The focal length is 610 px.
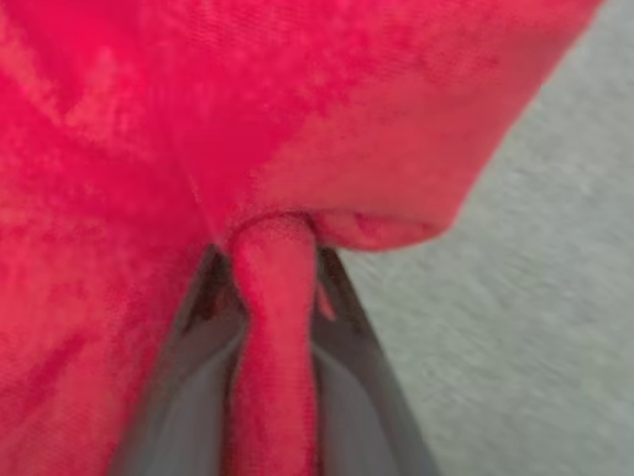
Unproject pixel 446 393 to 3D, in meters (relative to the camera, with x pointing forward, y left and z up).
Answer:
(0.156, -0.032, -0.038)

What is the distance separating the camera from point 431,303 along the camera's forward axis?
154 mm

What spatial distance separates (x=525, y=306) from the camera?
16.4 cm

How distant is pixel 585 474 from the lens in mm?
172

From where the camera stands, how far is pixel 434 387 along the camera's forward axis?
155mm

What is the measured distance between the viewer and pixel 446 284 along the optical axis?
155 millimetres

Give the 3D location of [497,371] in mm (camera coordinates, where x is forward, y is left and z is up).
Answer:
(161, -46, -34)

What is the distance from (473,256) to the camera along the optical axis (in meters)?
0.158

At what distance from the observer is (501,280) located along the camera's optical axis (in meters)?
0.161

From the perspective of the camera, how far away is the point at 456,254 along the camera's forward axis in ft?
0.511

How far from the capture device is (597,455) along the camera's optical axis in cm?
17.3
